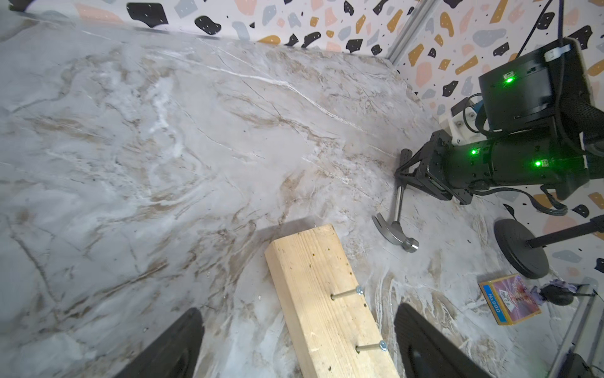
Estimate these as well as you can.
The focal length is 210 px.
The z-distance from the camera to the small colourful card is 33.0 centimetres.
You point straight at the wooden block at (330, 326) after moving 3.1 centimetres to the right and 10.9 centimetres down.
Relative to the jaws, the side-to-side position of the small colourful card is 33.6 centimetres to the right.
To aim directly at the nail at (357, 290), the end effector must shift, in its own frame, down.
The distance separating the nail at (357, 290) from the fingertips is 15.0 centimetres.
